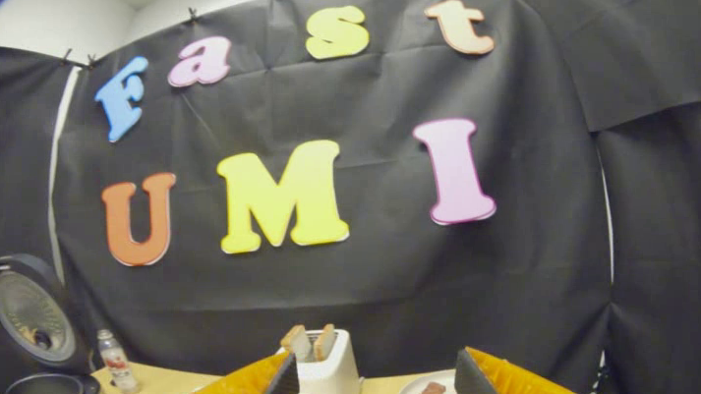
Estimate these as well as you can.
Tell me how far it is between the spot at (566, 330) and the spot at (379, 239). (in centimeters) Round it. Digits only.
63

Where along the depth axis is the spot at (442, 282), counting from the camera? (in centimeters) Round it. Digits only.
74

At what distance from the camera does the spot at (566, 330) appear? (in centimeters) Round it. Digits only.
67

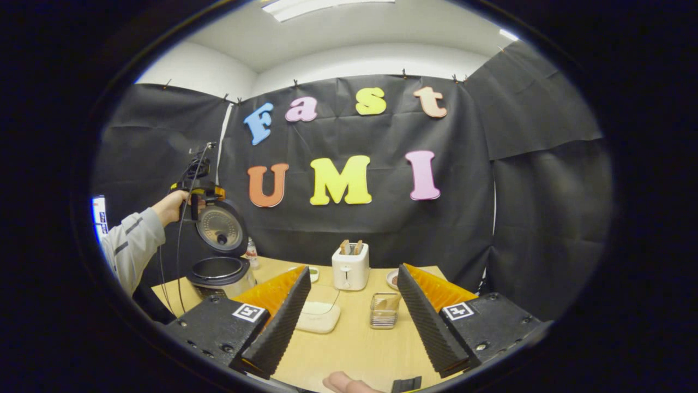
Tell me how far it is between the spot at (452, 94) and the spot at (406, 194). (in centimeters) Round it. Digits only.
93

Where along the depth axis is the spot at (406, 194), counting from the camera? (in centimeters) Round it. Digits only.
92

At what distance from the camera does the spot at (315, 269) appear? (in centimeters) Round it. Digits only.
79

